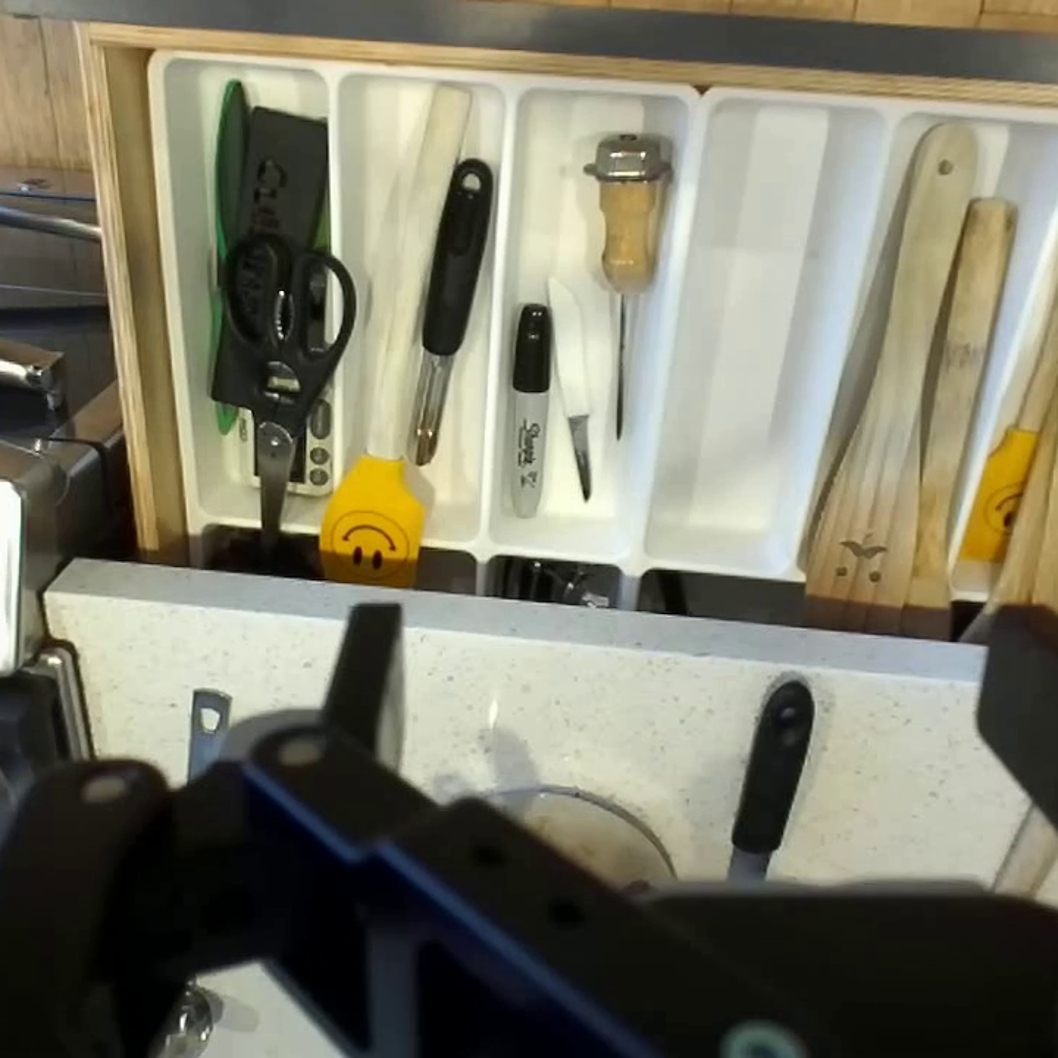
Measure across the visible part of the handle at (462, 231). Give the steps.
Physical size: about 11.3 cm
Endpoints: (438, 355), (477, 160)
Size in pixels = sqrt((477 - 438)^2 + (355 - 160)^2) = 199 px
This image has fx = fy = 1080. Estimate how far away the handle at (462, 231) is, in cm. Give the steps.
Distance from the camera = focal length * physical size / size in pixels = 1080 * 11.3 / 199 = 61.3 cm
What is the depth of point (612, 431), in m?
0.674
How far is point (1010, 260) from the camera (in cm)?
58.8
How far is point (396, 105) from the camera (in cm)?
58.9
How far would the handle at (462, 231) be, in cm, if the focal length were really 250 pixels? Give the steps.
Distance from the camera = focal length * physical size / size in pixels = 250 * 11.3 / 199 = 14.2 cm
